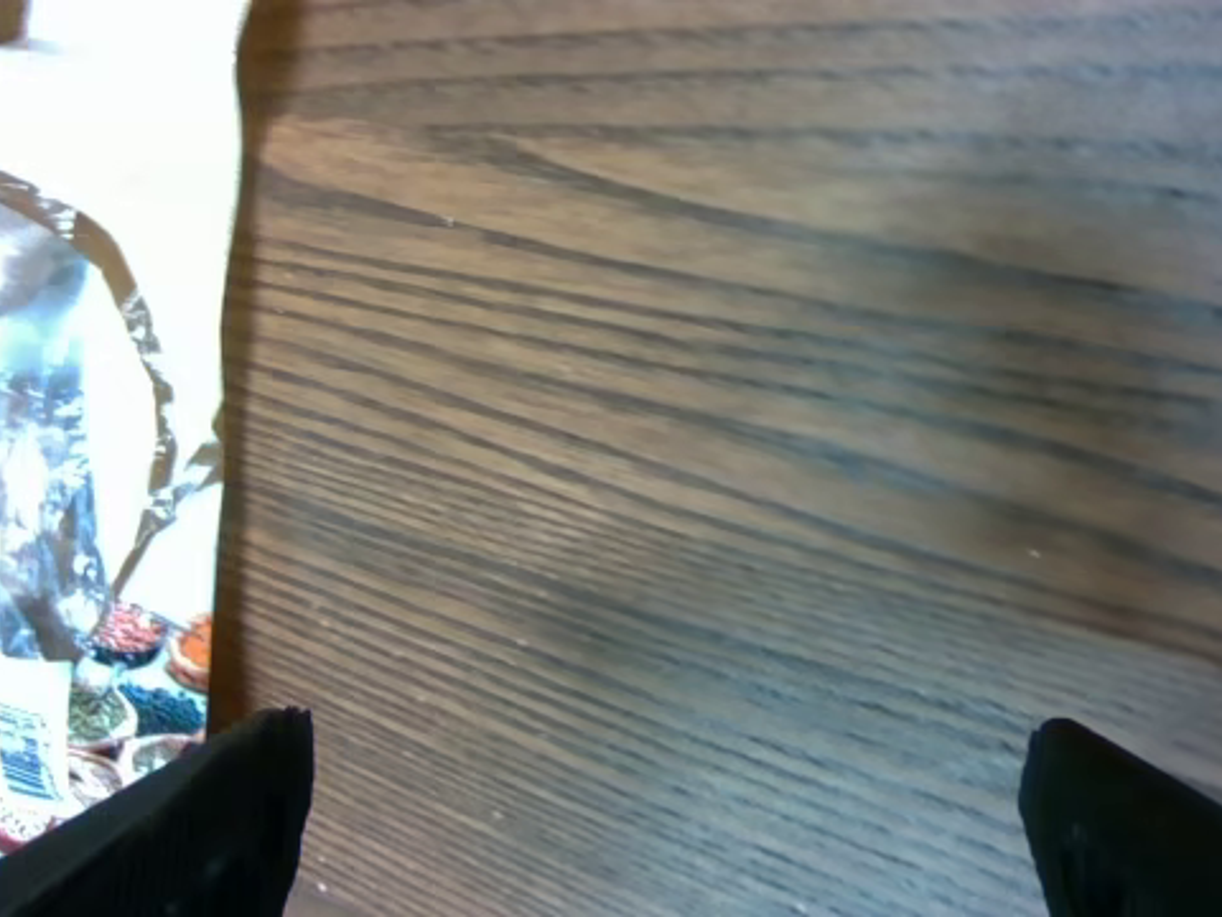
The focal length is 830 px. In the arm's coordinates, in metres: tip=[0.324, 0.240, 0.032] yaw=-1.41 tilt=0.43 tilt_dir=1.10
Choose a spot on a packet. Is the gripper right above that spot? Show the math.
Packet: pixel (49, 128)
Spot straight below the gripper: (762, 631)
Error right in the picture ≈ -0.138 m
Error up in the picture ≈ 0.083 m
Picture right, in the arm's axes = (cos(yaw), sin(yaw)) = (cos(-1.41), sin(-1.41)) = (0.160, -0.987)
Picture up, in the arm's axes = (-sin(yaw), cos(yaw)) = (0.987, 0.160)
Move = error right × picture right + error up × picture up = -0.138 × (0.160, -0.987) + 0.083 × (0.987, 0.160) = (0.060, 0.149) m
Goal = tip + move = (0.324, 0.240) + (0.060, 0.149) = (0.384, 0.389) m
Length of the move = √(0.060² + 0.149²) = 0.161 m
Lined up (within 0.02 m)? 0.161 ≥ 0.02, so no
